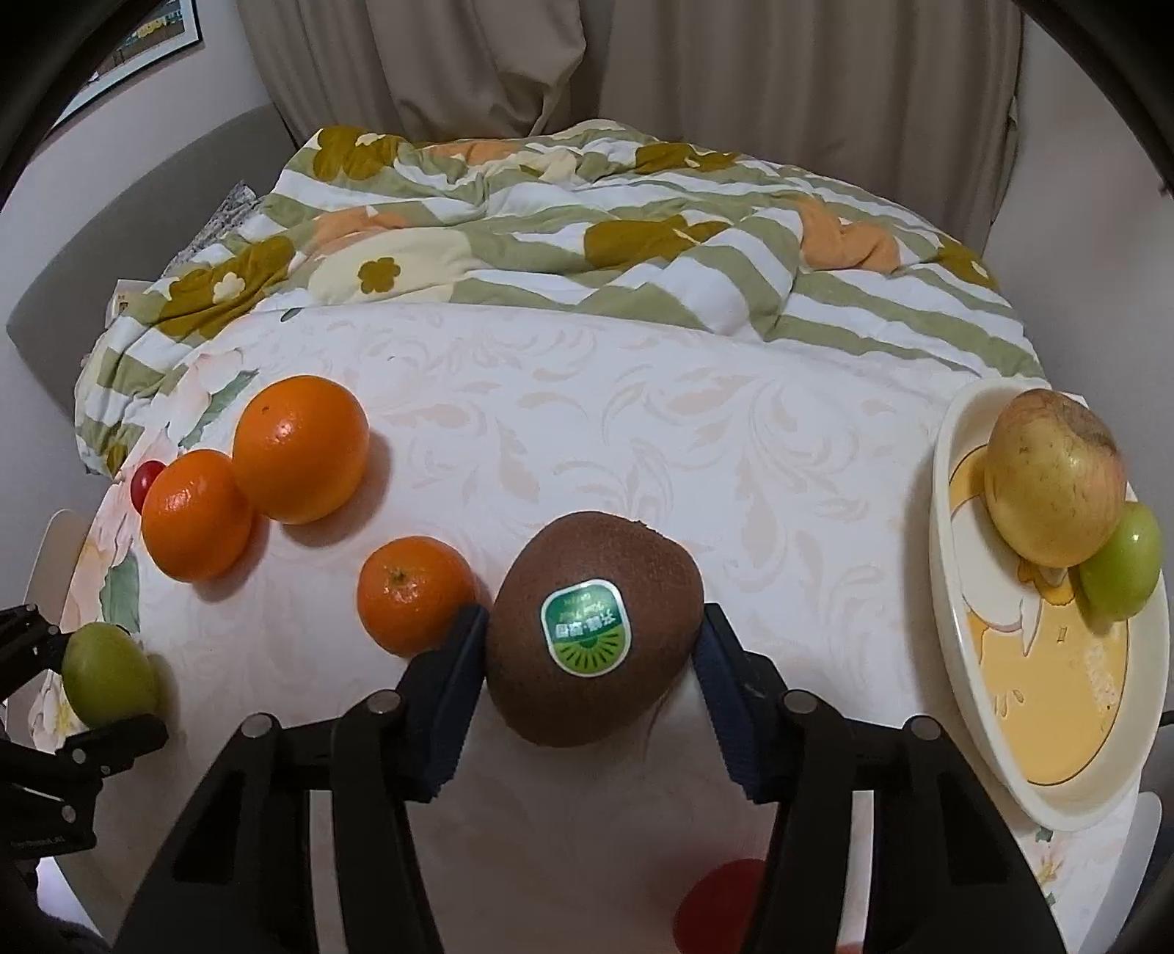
Input: After rotating the frame by 180°, which direction from the mandarin near [414, 595], right or left, would you look to find the kiwi near [593, 628]? Return JSON.
Output: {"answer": "left"}
Input: Would it be a mistake to describe the mandarin near [414, 595] as being to the left of the kiwi near [593, 628] in this photo? Return JSON.
Output: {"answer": "no"}
